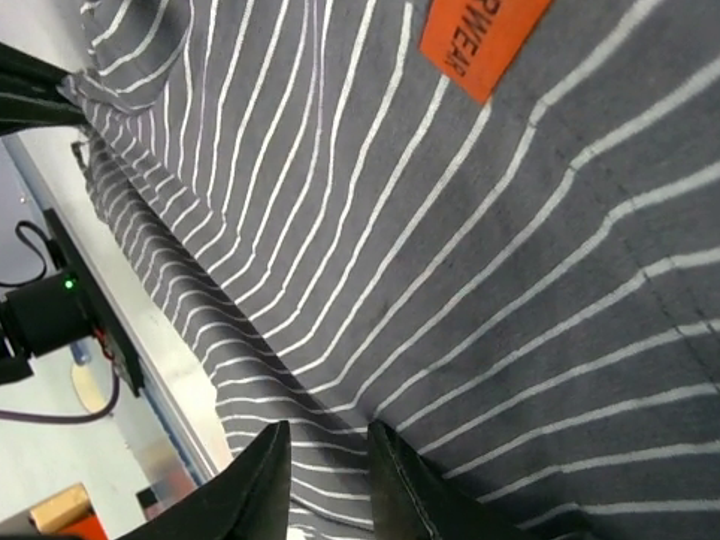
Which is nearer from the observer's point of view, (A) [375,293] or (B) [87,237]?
(A) [375,293]

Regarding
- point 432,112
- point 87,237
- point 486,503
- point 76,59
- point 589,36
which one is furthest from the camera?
point 87,237

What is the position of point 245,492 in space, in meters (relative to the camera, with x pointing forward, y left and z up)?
(0.089, 0.018, -0.035)

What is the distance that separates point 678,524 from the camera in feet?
0.257

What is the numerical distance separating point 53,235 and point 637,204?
0.567m

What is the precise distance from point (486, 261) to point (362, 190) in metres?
0.029

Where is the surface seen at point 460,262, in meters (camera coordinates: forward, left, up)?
(0.096, -0.016, 0.001)

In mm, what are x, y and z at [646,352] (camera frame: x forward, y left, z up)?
(74, -36, -10)

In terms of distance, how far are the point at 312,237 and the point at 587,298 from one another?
6.7cm

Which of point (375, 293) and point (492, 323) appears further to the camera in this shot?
point (375, 293)

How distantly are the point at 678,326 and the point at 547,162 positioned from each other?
0.082 feet

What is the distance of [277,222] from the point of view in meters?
0.142

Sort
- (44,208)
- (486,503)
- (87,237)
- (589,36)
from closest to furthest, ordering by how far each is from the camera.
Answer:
(589,36), (486,503), (87,237), (44,208)

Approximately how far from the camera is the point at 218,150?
0.498 feet

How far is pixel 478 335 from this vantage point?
99 millimetres

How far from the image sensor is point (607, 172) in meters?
0.068

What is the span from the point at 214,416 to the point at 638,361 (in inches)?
10.86

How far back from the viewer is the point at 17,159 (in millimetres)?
625

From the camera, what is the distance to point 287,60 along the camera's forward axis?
113mm

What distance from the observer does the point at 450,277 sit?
99 mm

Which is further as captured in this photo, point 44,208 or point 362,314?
point 44,208

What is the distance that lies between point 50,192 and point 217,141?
0.475 m

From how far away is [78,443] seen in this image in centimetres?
230.6
